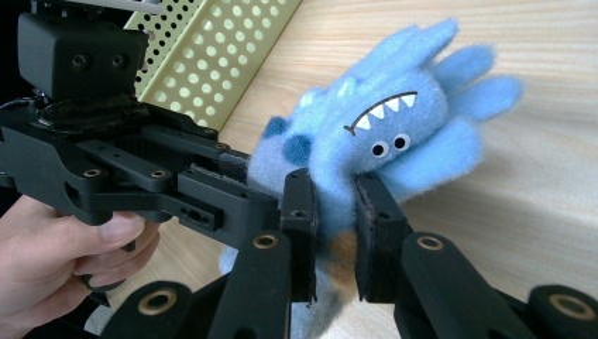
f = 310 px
[request] How far apart, point to point, are the surface at 27,257 and the surface at 378,240? I need it in cm. Number only.
[reply] 15.9
[request] Determine the distance from the surface at 162,41 to the surface at 566,17. I need it in cm. Number only.
[reply] 44.0
[request] Measure how much further back the surface at 38,44 is relative to the surface at 378,240. I need it in cm. Number only.
[reply] 5.9
[request] How far does the surface at 466,134 sit from the surface at 523,225? I need it in cm. Number only.
[reply] 8.3
